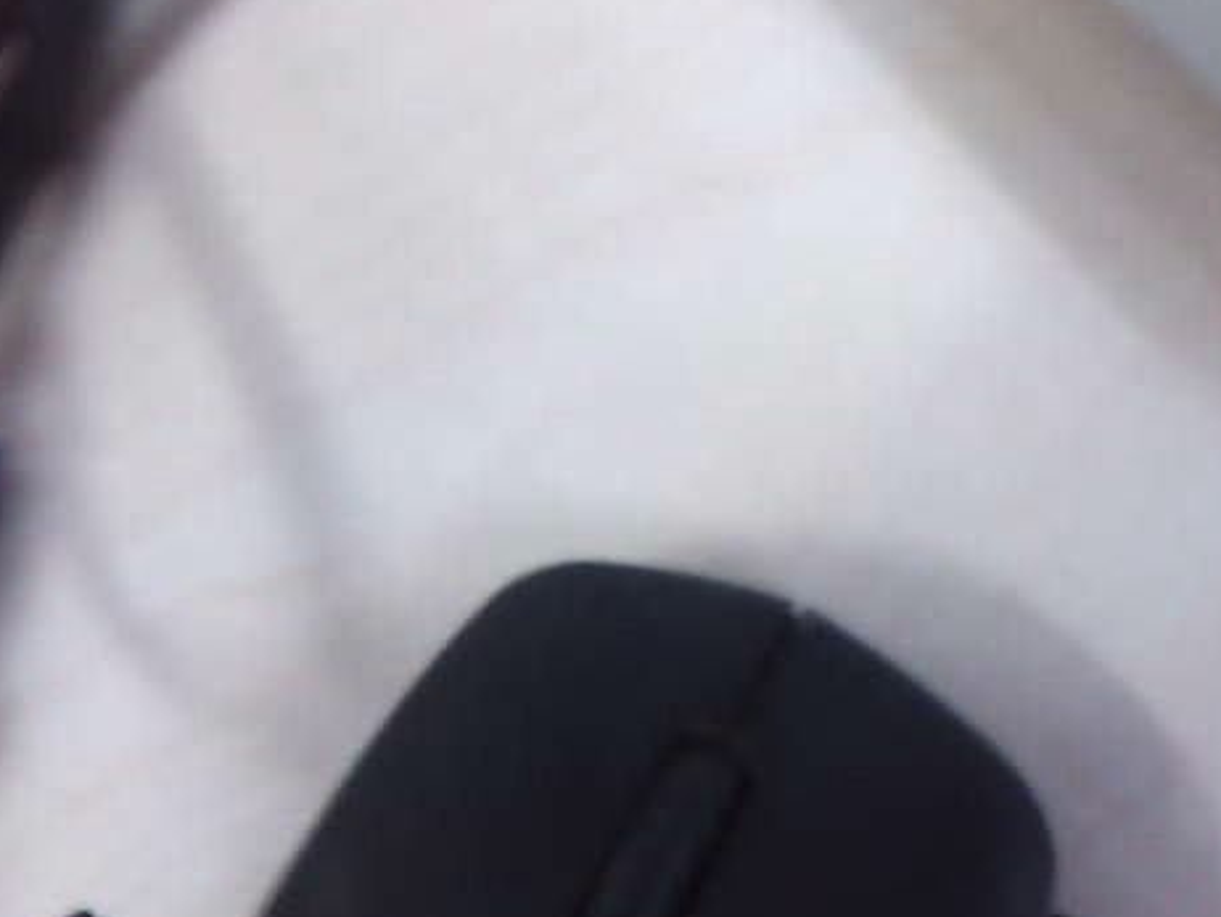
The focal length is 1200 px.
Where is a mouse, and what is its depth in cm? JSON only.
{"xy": [662, 833], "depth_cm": 9.0}
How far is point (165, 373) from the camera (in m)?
0.14
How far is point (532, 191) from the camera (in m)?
0.14
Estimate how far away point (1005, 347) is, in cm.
12.2
